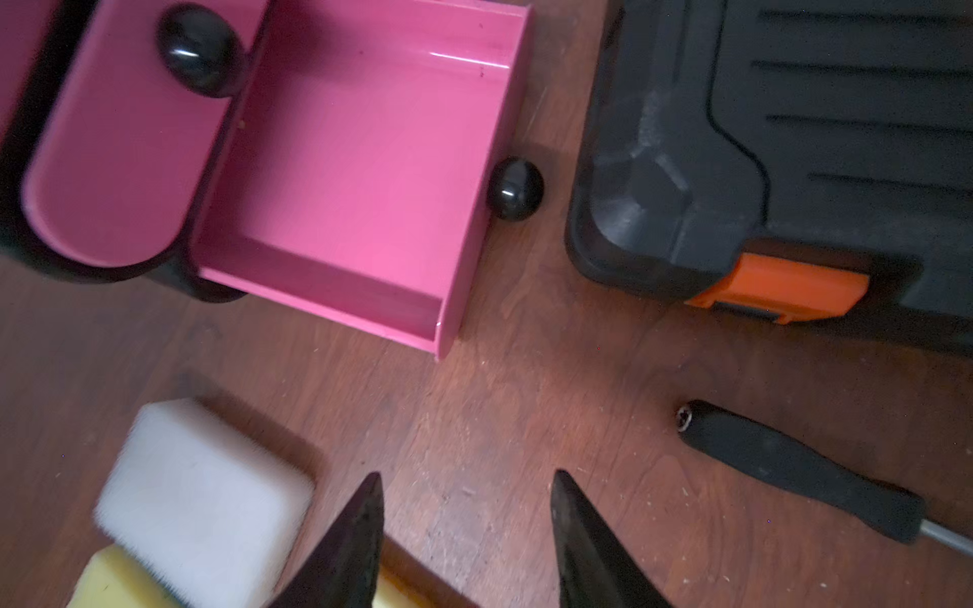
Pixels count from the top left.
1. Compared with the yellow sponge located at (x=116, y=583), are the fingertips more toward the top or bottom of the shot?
Top
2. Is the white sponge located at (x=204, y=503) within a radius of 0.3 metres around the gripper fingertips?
Yep
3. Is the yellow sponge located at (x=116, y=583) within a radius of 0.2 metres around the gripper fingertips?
Nope
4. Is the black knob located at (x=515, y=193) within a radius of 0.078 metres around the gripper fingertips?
Nope
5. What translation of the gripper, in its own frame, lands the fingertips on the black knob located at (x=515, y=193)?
Right 0.022 metres, up 0.055 metres, forward 0.115 metres
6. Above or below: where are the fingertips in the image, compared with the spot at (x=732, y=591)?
Above
